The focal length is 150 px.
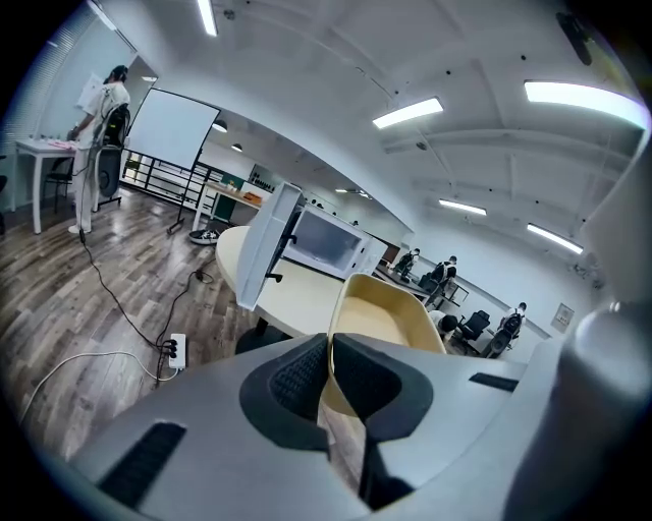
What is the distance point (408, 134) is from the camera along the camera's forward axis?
7.797ft

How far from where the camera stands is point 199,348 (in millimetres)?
673

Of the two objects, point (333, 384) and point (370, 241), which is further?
point (370, 241)

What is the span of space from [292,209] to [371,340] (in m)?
0.211

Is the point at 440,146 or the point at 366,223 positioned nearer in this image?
the point at 440,146

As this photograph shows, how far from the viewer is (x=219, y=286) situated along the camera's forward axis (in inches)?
48.51

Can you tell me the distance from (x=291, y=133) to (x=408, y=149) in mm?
2423

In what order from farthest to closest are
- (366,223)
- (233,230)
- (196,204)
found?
(366,223), (196,204), (233,230)

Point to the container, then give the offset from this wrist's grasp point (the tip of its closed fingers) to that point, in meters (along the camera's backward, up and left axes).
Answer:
(385, 315), offset (-0.076, -0.020, -0.068)

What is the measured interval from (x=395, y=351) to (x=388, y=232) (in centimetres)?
549.2

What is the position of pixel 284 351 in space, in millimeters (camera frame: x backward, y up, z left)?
(-81, -54, 25)

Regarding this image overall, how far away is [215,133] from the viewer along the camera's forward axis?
2.726m

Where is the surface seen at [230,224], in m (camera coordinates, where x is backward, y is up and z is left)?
(-2.715, 0.705, 1.900)

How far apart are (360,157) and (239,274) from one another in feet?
12.617

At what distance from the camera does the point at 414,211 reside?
14.704ft

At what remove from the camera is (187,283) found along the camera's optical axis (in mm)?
1027

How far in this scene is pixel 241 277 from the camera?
0.828 ft

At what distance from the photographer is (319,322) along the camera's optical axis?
1.196ft
